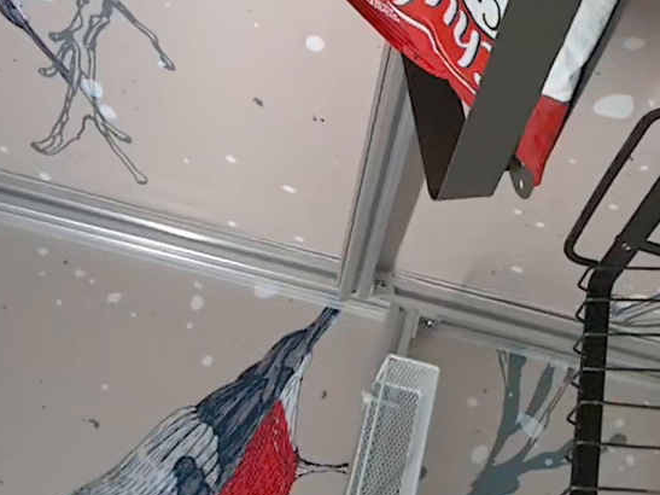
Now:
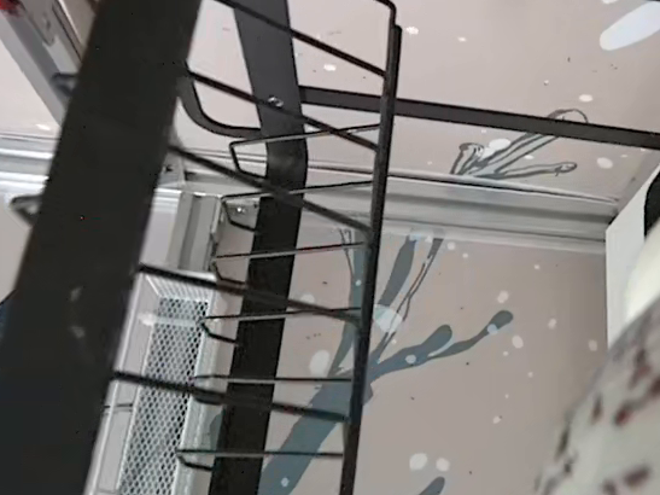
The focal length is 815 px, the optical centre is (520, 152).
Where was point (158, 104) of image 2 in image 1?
out of view
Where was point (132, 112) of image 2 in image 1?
out of view
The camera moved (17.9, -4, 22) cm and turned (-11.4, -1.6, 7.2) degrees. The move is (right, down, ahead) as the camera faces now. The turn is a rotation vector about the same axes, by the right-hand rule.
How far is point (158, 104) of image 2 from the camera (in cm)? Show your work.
In image 1: out of view, so can't triangulate
Estimated depth ≈ 14.6 cm
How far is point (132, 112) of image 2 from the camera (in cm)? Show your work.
In image 1: out of view, so can't triangulate
Estimated depth ≈ 14.5 cm
